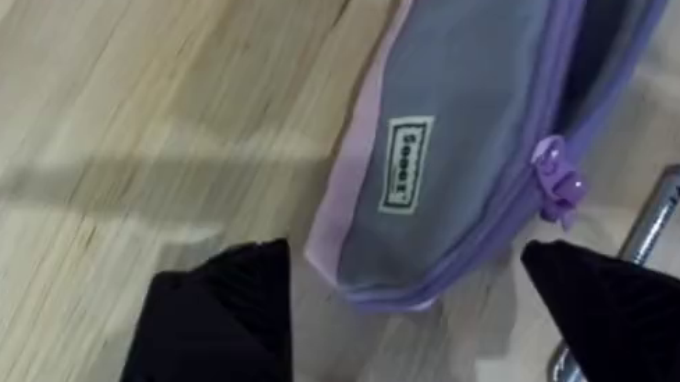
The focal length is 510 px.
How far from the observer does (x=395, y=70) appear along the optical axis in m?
0.220

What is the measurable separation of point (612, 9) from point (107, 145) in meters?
0.213

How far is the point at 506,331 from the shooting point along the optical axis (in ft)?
0.892

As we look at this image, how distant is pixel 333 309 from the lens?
250 millimetres

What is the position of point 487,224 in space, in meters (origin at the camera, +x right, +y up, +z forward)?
(0.049, -0.011, 0.175)

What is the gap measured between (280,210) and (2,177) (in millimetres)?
128

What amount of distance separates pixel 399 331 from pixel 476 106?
0.410ft

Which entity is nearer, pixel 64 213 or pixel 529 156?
pixel 529 156

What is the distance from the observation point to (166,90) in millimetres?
240

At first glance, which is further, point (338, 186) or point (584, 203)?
point (584, 203)

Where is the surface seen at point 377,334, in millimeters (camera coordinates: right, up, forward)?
(19, -72, 254)

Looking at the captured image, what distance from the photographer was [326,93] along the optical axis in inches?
10.20

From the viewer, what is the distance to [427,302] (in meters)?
0.191

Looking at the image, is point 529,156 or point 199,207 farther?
point 199,207

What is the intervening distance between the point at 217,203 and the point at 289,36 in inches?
3.61

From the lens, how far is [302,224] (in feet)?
0.820

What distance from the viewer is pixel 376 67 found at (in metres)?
0.249

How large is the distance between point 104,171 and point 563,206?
0.630 feet

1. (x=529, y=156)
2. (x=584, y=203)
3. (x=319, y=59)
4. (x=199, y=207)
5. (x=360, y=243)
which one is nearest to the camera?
(x=529, y=156)

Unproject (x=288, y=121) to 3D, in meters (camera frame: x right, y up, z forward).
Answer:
(-0.026, 0.035, 0.253)

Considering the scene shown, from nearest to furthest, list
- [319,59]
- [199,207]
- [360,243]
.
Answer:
[360,243] → [199,207] → [319,59]

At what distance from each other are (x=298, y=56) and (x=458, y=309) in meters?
0.153

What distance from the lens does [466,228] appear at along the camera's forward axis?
177 millimetres
